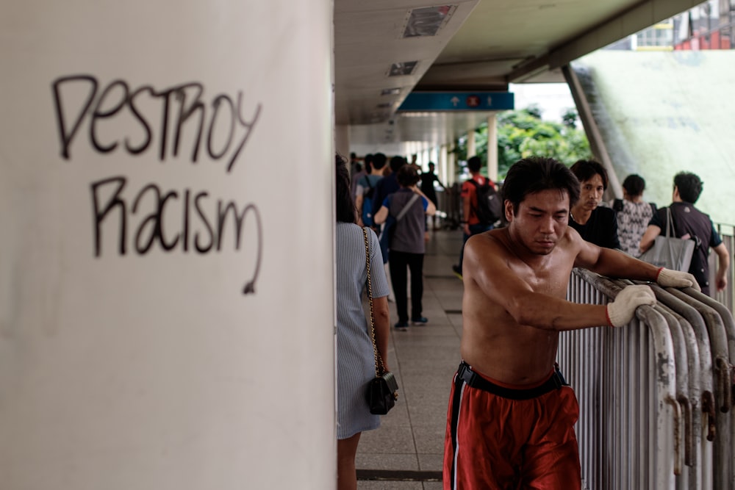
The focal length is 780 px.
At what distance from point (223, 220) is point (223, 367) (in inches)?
11.4

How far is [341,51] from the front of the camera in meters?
8.82

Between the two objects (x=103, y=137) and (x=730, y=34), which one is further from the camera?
(x=730, y=34)

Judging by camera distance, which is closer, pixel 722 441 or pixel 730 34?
pixel 722 441

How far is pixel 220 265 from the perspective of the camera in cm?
150

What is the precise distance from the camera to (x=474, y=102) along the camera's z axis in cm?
2230

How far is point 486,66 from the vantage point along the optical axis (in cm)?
2350

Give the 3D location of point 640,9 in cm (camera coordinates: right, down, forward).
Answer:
(519, -447, 1474)

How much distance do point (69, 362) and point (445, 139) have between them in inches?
1588

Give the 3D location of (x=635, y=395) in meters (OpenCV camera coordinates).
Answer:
(0.91, 0.51, 2.62)

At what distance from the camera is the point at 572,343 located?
3.81 metres

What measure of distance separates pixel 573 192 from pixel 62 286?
2151 mm

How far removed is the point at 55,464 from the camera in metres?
1.40

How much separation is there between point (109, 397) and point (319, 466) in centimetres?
60

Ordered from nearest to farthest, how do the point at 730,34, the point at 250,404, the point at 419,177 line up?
the point at 250,404 → the point at 419,177 → the point at 730,34

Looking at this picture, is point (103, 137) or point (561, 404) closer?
point (103, 137)

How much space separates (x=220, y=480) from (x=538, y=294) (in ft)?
4.65

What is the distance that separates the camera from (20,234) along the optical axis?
1362mm

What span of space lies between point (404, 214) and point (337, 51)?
199 centimetres

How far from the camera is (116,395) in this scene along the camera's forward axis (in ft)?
4.64

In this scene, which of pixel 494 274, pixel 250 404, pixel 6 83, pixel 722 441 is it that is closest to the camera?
pixel 6 83

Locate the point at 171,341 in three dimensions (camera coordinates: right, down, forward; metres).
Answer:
(-0.37, 0.18, 1.45)

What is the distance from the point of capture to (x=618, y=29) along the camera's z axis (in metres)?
16.0
